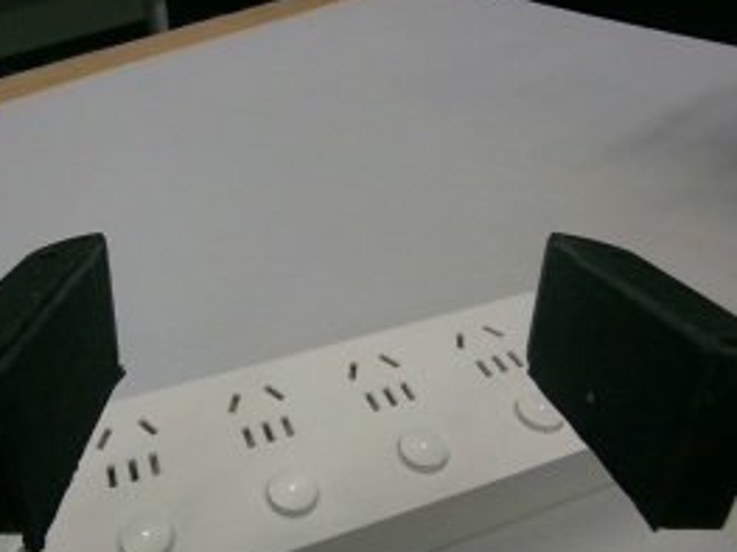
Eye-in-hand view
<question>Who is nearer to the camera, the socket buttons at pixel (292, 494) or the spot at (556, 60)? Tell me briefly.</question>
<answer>The socket buttons at pixel (292, 494), I think.</answer>
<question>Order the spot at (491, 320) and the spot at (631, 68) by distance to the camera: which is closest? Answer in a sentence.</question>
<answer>The spot at (491, 320) is closest.</answer>
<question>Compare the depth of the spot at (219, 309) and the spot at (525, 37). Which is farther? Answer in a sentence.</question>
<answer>I'd go with the spot at (525, 37).</answer>
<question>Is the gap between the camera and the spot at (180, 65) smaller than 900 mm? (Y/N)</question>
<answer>Y</answer>
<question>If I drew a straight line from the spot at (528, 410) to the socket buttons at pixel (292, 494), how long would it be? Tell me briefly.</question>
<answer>About 81 mm.</answer>
